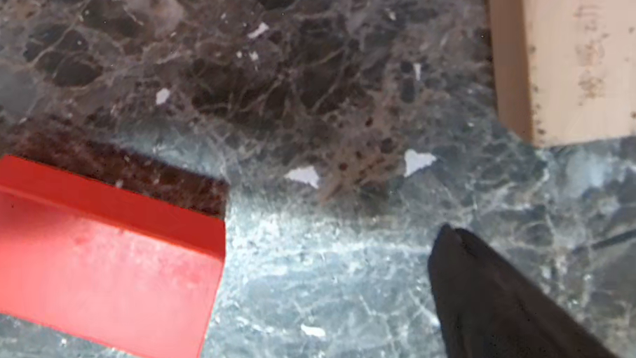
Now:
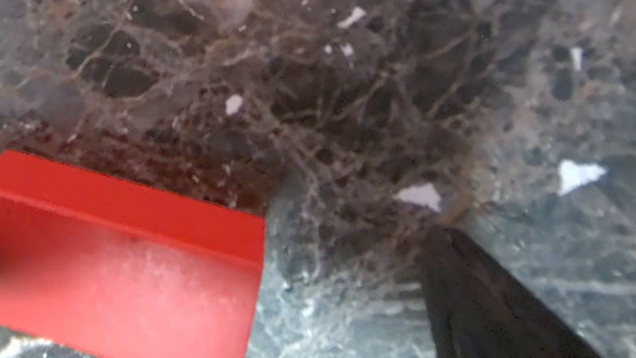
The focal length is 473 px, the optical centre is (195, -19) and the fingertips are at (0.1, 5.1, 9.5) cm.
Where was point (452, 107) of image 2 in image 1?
[330, 104]
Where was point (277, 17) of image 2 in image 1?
[201, 26]
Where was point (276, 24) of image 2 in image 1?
[200, 32]
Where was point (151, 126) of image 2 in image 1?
[93, 112]
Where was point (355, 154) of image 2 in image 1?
[256, 140]
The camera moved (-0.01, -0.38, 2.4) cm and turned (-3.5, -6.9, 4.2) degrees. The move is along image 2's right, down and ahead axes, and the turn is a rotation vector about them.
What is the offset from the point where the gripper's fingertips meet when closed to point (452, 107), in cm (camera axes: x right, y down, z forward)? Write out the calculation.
Same point in image 1: (330, 104)
Lens distortion: small
With the camera's turn undone = (330, 104) rotated by (3.5, 6.9, -4.2) degrees = (400, 66)
Shift in x = 400 - 452 = -52 px
Pixels from centre = 400 - 195 = 205 px
Depth = (focal length * move right - pixels from centre * move ahead) / shift = (473 * (-0.01) - 205 * 2.4) / (-52) = (-4.73 - 492) / (-52) = -496.73 / (-52) = 9.6 cm
Right of the camera = (x - centre x) * depth / focal length = (452 - 195) * 9.6 / 473 = 5.2 cm
Down from the camera = (y - centre y) * depth / focal length = (107 - (-19)) * 9.6 / 473 = 2.6 cm
From the fingertips = (right, down, depth) - fingertips = (5.2, 2.6, 9.6) - (0.1, 5.1, 9.5) = (5.1, -2.5, 0.1) cm
Between the fingers? no
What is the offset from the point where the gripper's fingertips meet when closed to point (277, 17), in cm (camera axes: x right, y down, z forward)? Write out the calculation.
Same point in image 1: (201, 26)
Lens distortion: small, but non-square pixels can throw off triangulation
Depth: about 9.4 cm
Right of the camera = (x - centre x) * depth / focal length = (277 - 195) * 9.4 / 473 = 1.6 cm
Down from the camera = (y - centre y) * depth / focal length = (17 - (-19)) * 9.4 / 473 = 0.7 cm
From the fingertips = (right, down, depth) - fingertips = (1.6, 0.7, 9.4) - (0.1, 5.1, 9.5) = (1.5, -4.4, -0.1) cm
Between the fingers? no
